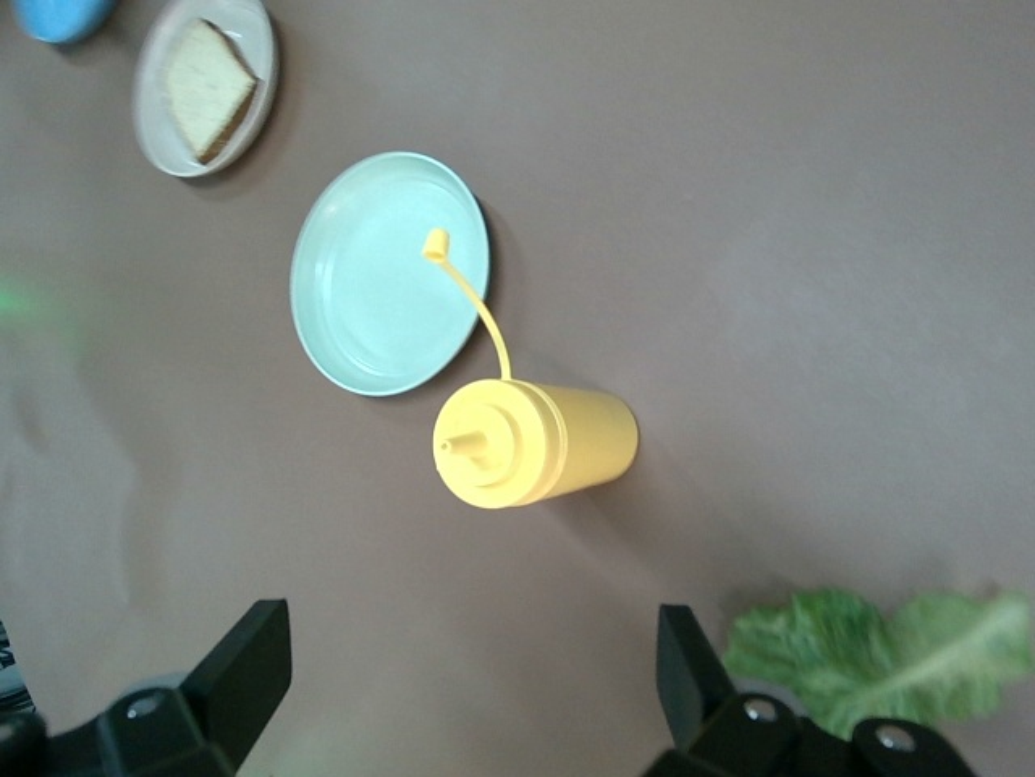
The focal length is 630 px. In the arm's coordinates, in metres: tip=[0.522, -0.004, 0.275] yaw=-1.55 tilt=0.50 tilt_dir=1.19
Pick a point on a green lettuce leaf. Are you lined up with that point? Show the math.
Green lettuce leaf: pixel (874, 656)
Where the gripper would land: (690, 506)
Error right in the picture ≈ 0.102 m
Error up in the picture ≈ -0.080 m
Picture right, in the arm's axes = (cos(yaw), sin(yaw)) = (cos(-1.55), sin(-1.55)) = (0.021, -1.000)
Picture up, in the arm's axes = (-sin(yaw), cos(yaw)) = (1.000, 0.021)
Move = error right × picture right + error up × picture up = 0.102 × (0.021, -1.000) + (-0.080) × (1.000, 0.021) = (-0.078, -0.104) m
New position = tip + move = (0.522, -0.004) + (-0.078, -0.104) = (0.444, -0.108) m
Distance to move = √((-0.078)² + (-0.104)²) = 0.130 m
Lined up (within 0.02 m)? 0.130 ≥ 0.02, so no
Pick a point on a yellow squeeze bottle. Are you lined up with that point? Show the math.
Yellow squeeze bottle: pixel (536, 441)
Where the gripper would land: (690, 506)
Error right in the picture ≈ -0.037 m
Error up in the picture ≈ 0.045 m
Picture right, in the arm's axes = (cos(yaw), sin(yaw)) = (cos(-1.55), sin(-1.55)) = (0.021, -1.000)
Picture up, in the arm's axes = (-sin(yaw), cos(yaw)) = (1.000, 0.021)
Move = error right × picture right + error up × picture up = -0.037 × (0.021, -1.000) + 0.045 × (1.000, 0.021) = (0.044, 0.038) m
New position = tip + move = (0.522, -0.004) + (0.044, 0.038) = (0.566, 0.034) m
Distance to move = √(0.044² + 0.038²) = 0.058 m
Lined up (within 0.02 m)? 0.058 ≥ 0.02, so no
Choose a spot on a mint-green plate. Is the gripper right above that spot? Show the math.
Mint-green plate: pixel (388, 271)
Where the gripper would land: (690, 506)
Error right in the picture ≈ -0.242 m
Error up in the picture ≈ 0.187 m
Picture right, in the arm's axes = (cos(yaw), sin(yaw)) = (cos(-1.55), sin(-1.55)) = (0.021, -1.000)
Picture up, in the arm's axes = (-sin(yaw), cos(yaw)) = (1.000, 0.021)
Move = error right × picture right + error up × picture up = -0.242 × (0.021, -1.000) + 0.187 × (1.000, 0.021) = (0.182, 0.246) m
New position = tip + move = (0.522, -0.004) + (0.182, 0.246) = (0.704, 0.242) m
Distance to move = √(0.182² + 0.246²) = 0.306 m
Lined up (within 0.02 m)? 0.306 ≥ 0.02, so no
